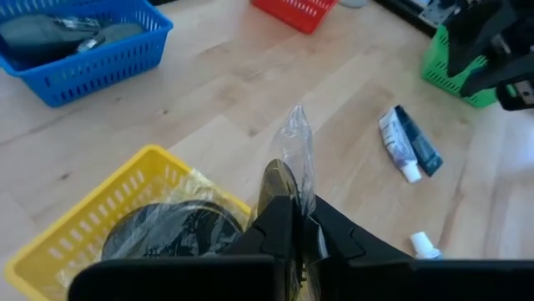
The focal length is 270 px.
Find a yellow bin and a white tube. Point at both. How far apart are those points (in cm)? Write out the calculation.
Yellow bin: pixel (63, 250), depth ~ 17.4 cm
White tube: pixel (397, 145), depth ~ 34.3 cm
Difference across the image ~ 30.6 cm
Depth difference = 34.3 - 17.4 = 16.9 cm
Distance = sqrt(difference across the image**2 + depth difference**2) = sqrt(30.6**2 + 16.9**2) = 35.0 cm
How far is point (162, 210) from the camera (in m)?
0.196
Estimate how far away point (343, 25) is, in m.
0.518
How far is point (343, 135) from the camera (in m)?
0.352
